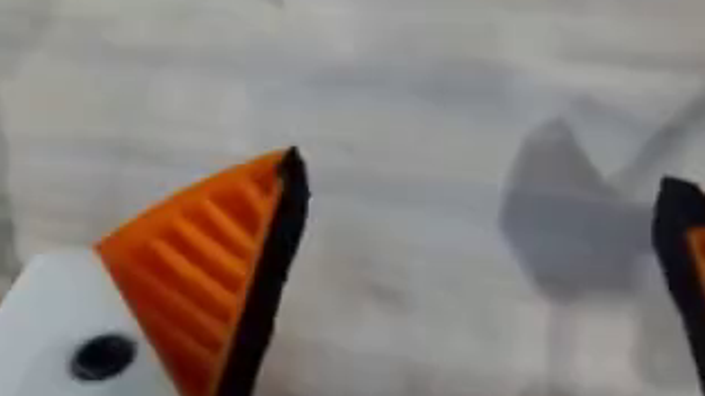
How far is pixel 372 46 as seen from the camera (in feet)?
1.177

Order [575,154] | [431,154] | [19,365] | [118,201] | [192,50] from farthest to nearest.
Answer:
[118,201]
[192,50]
[431,154]
[575,154]
[19,365]

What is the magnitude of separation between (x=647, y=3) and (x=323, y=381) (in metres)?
0.224

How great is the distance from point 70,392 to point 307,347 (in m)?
0.261

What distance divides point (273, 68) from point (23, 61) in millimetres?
148

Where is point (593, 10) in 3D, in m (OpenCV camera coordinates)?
(0.095, -0.074, 0.313)

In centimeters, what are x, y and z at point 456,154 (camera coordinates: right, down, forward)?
(4.4, -1.9, 34.9)

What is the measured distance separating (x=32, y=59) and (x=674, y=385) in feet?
1.145

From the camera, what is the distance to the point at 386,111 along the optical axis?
0.361 metres

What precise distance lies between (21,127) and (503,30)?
265 millimetres

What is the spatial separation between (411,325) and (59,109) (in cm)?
21.4

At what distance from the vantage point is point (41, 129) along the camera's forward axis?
450 millimetres

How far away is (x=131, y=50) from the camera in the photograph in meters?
0.417

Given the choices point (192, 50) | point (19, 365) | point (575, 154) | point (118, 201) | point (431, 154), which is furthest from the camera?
point (118, 201)

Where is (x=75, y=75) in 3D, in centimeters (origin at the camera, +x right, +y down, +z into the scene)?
(-13.7, -6.3, 43.5)

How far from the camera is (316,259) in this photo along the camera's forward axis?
0.388m

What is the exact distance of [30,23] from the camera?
1.455 ft

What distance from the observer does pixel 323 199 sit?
382 mm

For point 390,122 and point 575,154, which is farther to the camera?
point 390,122

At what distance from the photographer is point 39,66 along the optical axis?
445mm

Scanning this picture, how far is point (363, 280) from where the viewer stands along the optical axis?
37.9 centimetres

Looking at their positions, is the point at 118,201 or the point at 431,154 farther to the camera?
the point at 118,201

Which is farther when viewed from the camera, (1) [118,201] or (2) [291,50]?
(1) [118,201]
